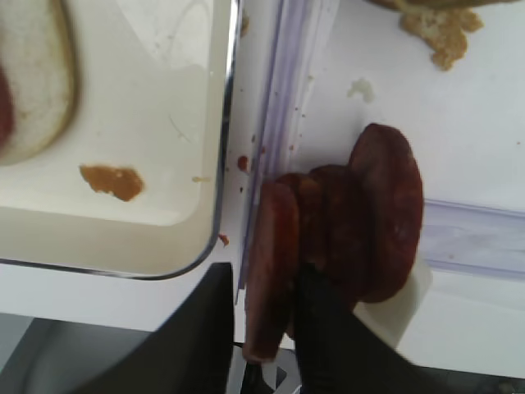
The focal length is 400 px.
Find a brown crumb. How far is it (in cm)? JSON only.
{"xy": [111, 181], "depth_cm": 17.0}
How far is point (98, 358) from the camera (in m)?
0.41
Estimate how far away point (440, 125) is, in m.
0.16
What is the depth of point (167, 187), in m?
0.17
